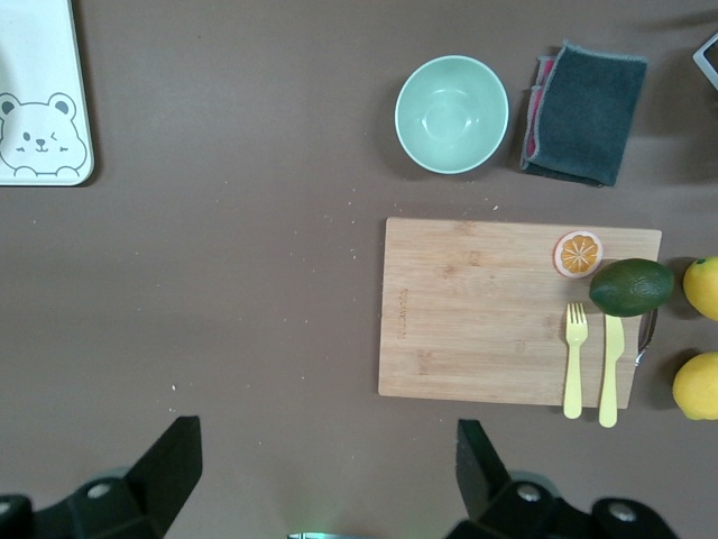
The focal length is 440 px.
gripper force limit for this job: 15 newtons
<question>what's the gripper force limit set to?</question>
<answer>the gripper force limit is set to 15 newtons.</answer>
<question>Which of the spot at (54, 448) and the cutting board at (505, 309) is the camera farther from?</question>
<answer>The spot at (54, 448)</answer>
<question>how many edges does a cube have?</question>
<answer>a cube has 12 edges.</answer>
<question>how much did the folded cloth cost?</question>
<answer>can't tell from the photo</answer>
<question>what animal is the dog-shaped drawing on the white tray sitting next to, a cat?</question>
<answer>it's a bear drawing, not a dog, and there's no cat</answer>
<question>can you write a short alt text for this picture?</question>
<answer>a top-down view of a table with fruit, a bowl, a folded cloth and yellow utensils around a wooden board.</answer>
